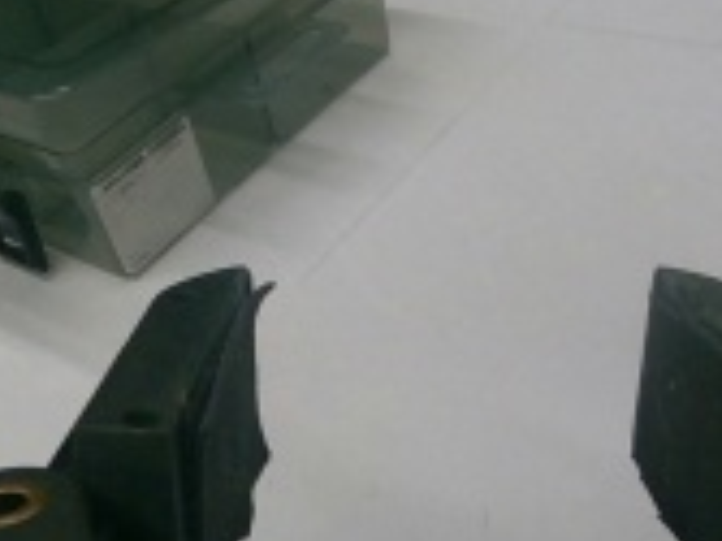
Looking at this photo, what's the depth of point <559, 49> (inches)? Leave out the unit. 11.8
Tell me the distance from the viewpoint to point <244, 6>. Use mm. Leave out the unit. 252
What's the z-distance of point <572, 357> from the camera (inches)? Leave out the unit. 8.0
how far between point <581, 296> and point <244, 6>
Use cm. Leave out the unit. 11.7
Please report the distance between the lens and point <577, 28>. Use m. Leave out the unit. 0.306
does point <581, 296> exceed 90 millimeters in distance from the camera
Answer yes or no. Yes.
